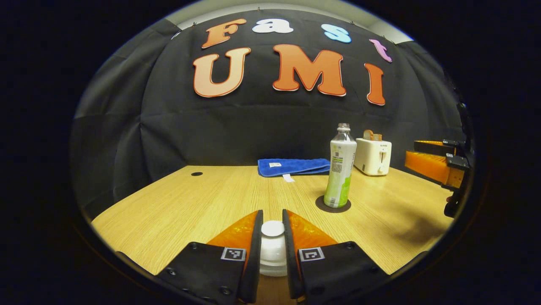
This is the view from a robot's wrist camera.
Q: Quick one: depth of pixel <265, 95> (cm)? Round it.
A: Roughly 60 cm from the viewpoint.
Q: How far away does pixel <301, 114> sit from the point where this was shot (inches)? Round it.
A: That's 24 in.
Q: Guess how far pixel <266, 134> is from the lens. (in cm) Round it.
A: 66 cm, roughly.
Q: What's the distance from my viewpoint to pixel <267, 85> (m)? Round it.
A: Maybe 0.58 m.
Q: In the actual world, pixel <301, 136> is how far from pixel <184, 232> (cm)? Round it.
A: Roughly 63 cm.
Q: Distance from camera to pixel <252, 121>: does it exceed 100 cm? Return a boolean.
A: False
